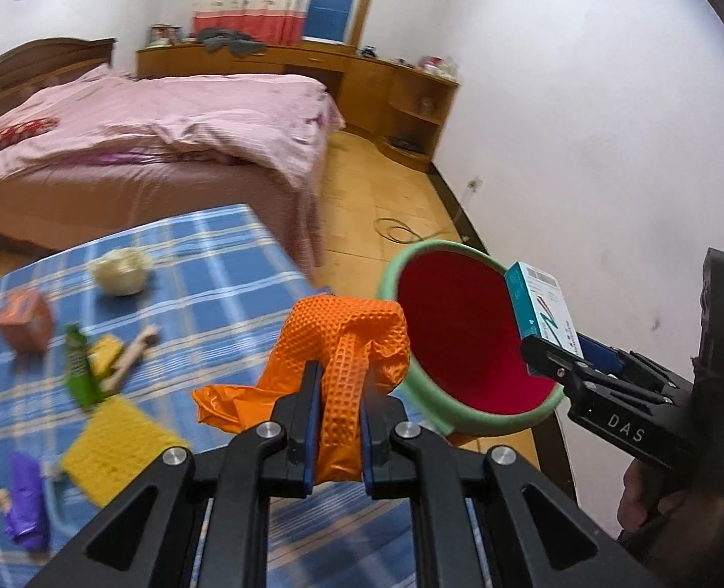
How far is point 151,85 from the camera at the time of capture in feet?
4.297

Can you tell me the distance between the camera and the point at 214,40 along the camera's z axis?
1953 millimetres

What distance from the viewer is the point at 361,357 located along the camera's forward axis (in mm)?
111

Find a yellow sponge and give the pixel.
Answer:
(114, 442)

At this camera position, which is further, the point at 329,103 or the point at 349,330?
the point at 329,103

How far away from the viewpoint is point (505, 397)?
398 millimetres

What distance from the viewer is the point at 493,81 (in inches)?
53.80

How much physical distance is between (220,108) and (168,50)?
2.439m

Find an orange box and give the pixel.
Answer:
(25, 318)

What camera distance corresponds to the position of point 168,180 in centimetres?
66.5

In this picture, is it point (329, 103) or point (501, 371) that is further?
point (329, 103)

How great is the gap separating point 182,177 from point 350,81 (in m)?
2.386

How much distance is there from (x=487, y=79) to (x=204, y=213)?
1.862 metres

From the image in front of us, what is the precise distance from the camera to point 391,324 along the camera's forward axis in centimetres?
12.5

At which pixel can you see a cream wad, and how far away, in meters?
(118, 270), 0.222 meters

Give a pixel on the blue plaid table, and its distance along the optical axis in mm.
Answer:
(214, 306), 268 mm

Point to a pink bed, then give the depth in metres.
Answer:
(144, 129), 0.636 metres

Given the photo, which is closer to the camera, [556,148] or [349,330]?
[349,330]

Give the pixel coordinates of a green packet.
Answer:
(76, 365)

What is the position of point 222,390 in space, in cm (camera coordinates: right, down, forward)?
(-6.0, 4.3, 12.1)

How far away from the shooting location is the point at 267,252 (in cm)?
34.1

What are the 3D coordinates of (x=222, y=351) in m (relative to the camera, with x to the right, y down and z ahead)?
(-0.116, 0.048, 0.238)

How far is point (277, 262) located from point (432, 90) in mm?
2481
